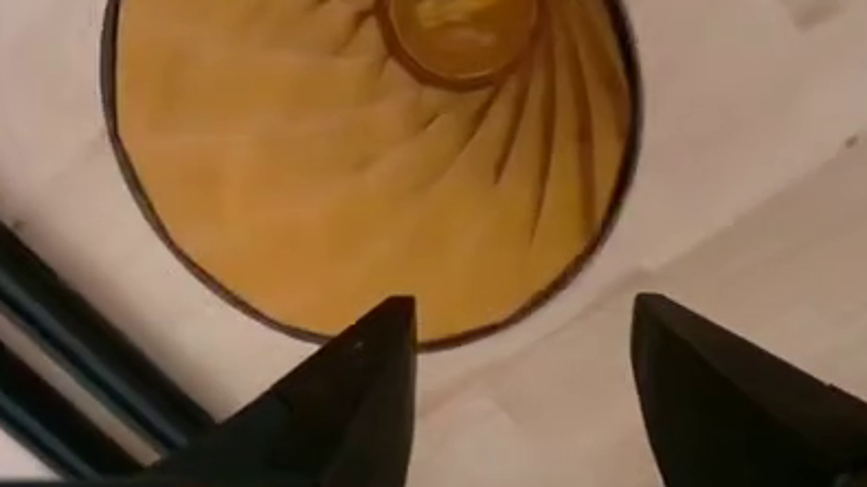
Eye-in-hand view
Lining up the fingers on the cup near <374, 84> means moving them 4 cm left and 1 cm up.
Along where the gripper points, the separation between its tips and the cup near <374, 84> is 15 cm.
